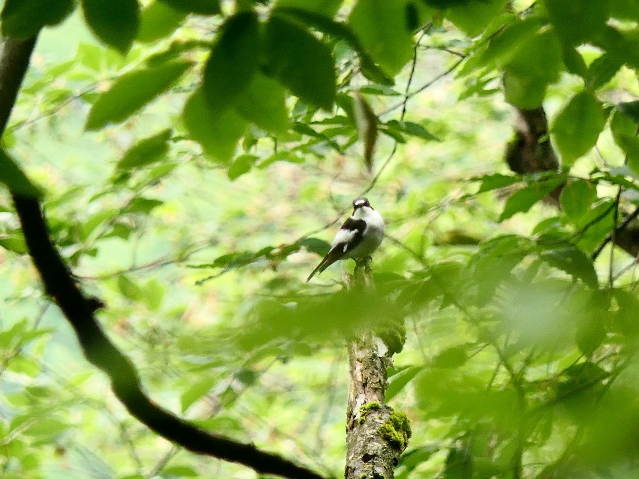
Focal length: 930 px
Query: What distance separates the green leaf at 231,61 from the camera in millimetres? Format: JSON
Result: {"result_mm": 497}
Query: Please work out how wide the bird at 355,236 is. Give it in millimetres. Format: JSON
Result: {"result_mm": 52}
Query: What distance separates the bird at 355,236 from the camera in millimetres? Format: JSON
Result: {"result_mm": 1168}
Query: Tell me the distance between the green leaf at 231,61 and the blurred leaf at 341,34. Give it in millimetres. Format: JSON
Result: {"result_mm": 60}
